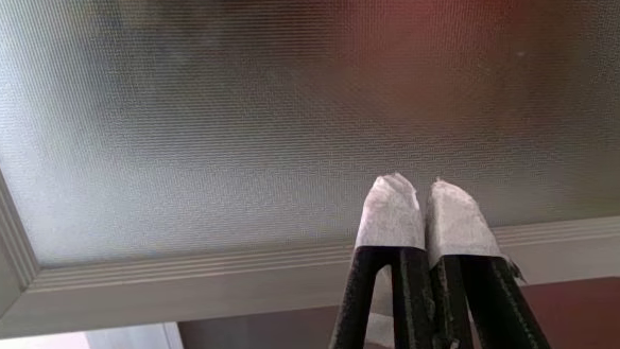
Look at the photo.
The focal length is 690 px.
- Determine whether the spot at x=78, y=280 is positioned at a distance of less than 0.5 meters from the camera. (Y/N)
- Y
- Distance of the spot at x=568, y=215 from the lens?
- ~25.3 centimeters
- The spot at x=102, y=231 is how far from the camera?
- ~24.5 centimeters
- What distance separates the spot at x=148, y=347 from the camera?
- ~49.8 centimeters
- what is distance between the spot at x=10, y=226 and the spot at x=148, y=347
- ~28.1 centimeters
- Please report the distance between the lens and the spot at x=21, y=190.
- ~23.4 centimeters
